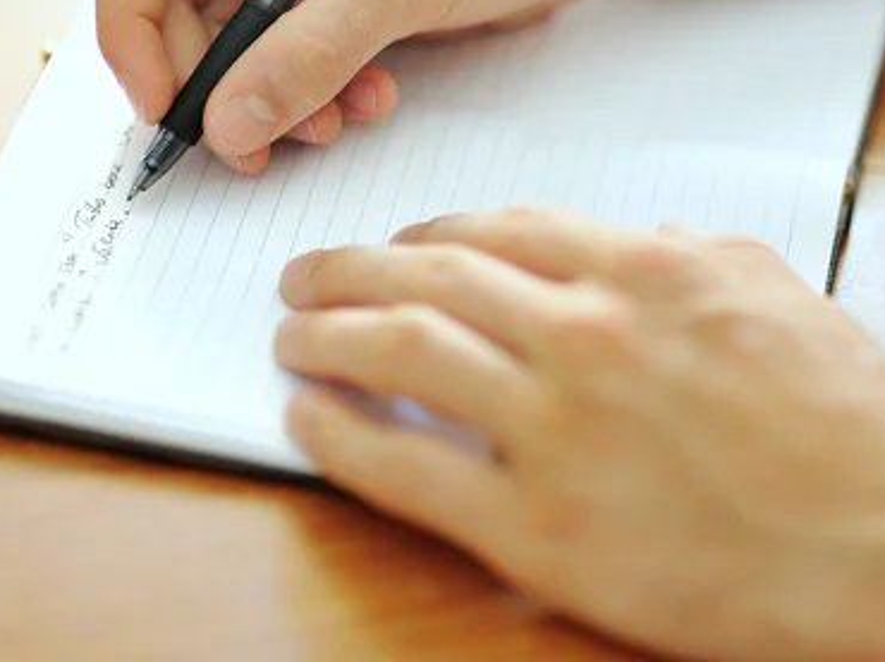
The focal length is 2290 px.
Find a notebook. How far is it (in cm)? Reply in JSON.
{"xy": [450, 144], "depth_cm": 56.0}
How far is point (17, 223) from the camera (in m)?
0.530
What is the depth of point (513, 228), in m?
0.509
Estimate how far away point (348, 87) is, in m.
0.560
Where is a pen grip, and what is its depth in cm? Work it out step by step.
Pixel: (216, 68)
Endpoints: (173, 132), (261, 3)
Size in the image = sqrt((261 - 173)**2 + (132 - 3)**2) = 156 px
Real size ~ 3.7 cm
Depth = focal length * real size / size in the image = 2290 * 3.7 / 156 = 54.3 cm
